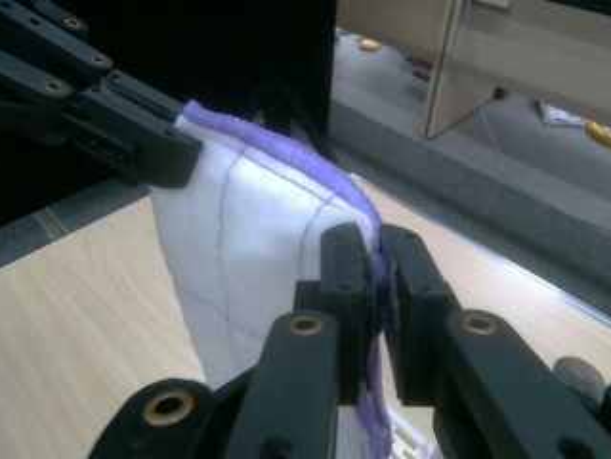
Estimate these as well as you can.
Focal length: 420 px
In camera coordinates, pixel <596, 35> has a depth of 1.18 meters.
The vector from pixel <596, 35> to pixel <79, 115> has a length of 1.50 meters.
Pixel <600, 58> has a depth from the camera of 1.20 meters.
